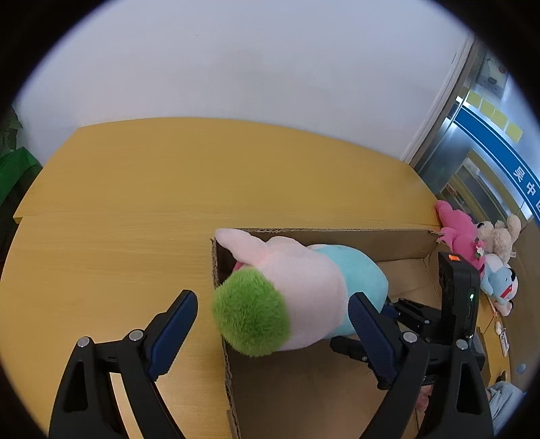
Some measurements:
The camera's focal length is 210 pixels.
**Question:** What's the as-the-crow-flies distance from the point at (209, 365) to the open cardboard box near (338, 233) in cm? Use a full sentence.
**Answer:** The point at (209, 365) and the open cardboard box near (338, 233) are 21.4 centimetres apart.

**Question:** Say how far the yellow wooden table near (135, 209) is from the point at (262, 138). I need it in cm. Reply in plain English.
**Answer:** Straight-line distance, the yellow wooden table near (135, 209) to the point at (262, 138): 36.7 centimetres.

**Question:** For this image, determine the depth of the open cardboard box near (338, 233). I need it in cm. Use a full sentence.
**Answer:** The distance between the lens and the open cardboard box near (338, 233) is 24.5 centimetres.

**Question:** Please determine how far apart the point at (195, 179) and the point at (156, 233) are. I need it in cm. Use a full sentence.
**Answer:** The Euclidean distance from the point at (195, 179) to the point at (156, 233) measures 13.1 centimetres.

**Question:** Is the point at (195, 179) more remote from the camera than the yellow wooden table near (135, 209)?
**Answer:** Yes.

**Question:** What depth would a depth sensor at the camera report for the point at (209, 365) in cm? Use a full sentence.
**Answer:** Relative to the camera, the point at (209, 365) sits at a depth of 18.2 centimetres.

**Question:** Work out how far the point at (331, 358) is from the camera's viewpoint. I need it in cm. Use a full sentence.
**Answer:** From the lens, the point at (331, 358) is about 21.1 centimetres away.

